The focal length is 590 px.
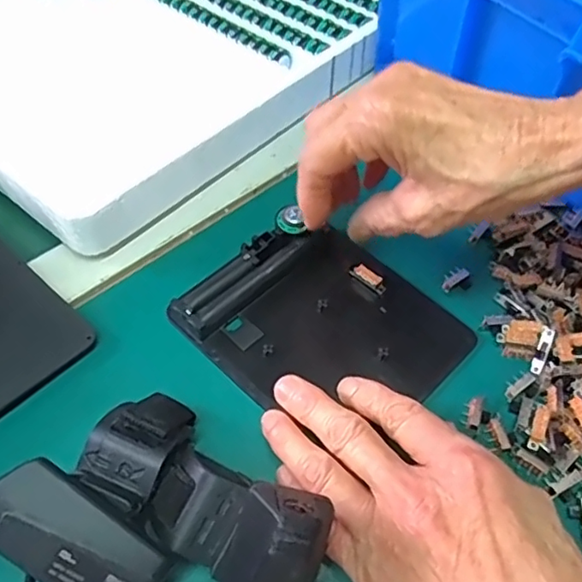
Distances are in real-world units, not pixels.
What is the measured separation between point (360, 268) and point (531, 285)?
0.313 feet

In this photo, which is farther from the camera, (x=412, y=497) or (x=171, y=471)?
(x=171, y=471)

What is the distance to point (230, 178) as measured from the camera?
0.383m

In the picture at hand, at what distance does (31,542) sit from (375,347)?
17.8 cm

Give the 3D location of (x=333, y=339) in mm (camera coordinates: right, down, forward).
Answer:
(23, 26, 309)

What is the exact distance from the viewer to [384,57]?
1.413 ft

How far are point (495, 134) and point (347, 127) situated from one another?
0.196 ft

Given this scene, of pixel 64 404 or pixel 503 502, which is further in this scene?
pixel 64 404

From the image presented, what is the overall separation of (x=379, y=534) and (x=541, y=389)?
0.121 metres

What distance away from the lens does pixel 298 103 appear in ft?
1.298

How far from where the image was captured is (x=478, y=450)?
0.219 meters

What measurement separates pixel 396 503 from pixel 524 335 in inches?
5.22

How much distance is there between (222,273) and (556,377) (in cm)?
18.1

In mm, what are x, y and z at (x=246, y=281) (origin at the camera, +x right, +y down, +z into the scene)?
(-24, -5, 317)

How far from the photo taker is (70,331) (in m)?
0.304

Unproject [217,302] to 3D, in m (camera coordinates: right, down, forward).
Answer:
(-0.038, 0.006, 0.308)

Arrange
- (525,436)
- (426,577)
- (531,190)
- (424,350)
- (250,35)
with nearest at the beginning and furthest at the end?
1. (426,577)
2. (531,190)
3. (525,436)
4. (424,350)
5. (250,35)

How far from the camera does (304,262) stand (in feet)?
1.090

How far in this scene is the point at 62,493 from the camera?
21.9cm

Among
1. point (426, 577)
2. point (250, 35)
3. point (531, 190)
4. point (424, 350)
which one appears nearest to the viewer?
point (426, 577)

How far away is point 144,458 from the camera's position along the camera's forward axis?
24.4 cm

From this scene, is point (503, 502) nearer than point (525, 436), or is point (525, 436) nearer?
point (503, 502)

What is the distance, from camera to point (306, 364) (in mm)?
299
